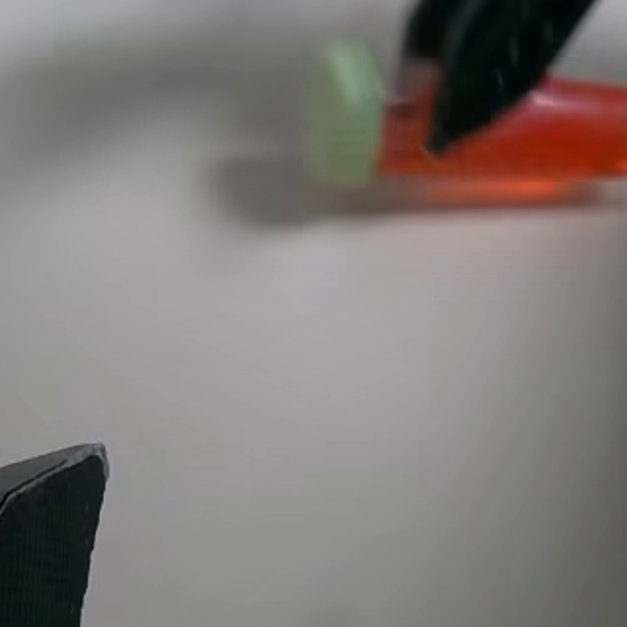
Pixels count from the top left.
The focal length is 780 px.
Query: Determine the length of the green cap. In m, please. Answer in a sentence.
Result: In the real world, the longest dimension of the green cap is about 0.039 m.
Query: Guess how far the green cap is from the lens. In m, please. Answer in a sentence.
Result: As far as I can tell, the green cap is 0.202 m from the camera.
